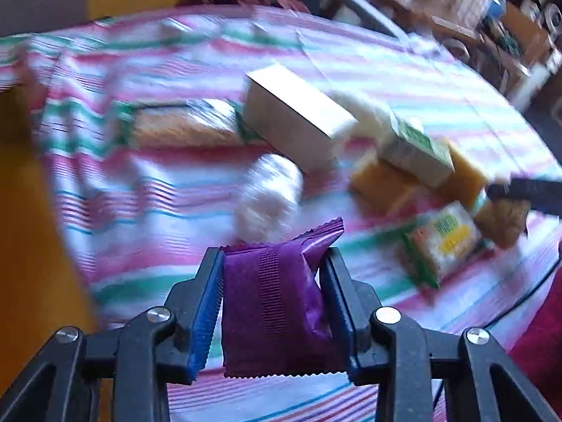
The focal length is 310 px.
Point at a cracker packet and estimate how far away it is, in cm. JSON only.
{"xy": [182, 128], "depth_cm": 25.8}
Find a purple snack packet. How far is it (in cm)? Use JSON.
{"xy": [271, 306], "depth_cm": 9.0}
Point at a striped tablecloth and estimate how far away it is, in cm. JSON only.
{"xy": [187, 225], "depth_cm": 22.0}
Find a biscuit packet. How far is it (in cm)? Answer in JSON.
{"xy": [443, 242], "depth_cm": 24.3}
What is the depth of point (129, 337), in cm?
6.3
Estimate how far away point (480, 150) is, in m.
0.419
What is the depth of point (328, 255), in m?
0.105
